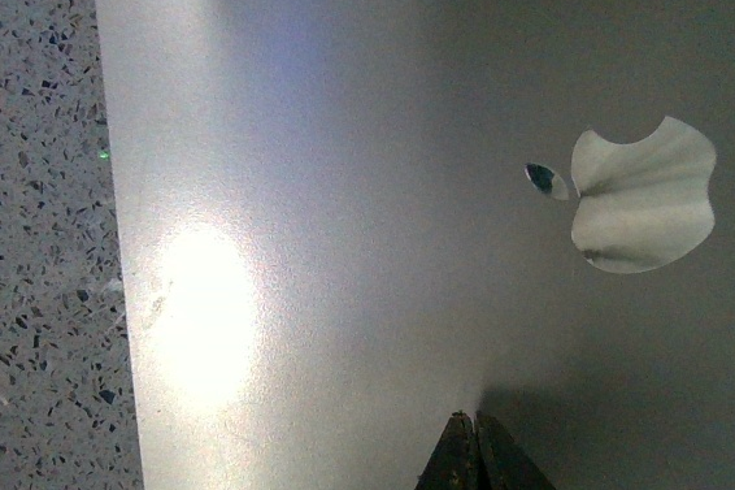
Q: I'd like to know the width of the logo.
A: 1.1 in
Q: If you stretched a string from the logo located at (646, 194) straight to the lid located at (339, 256), how long would it be?
A: 2.5 in
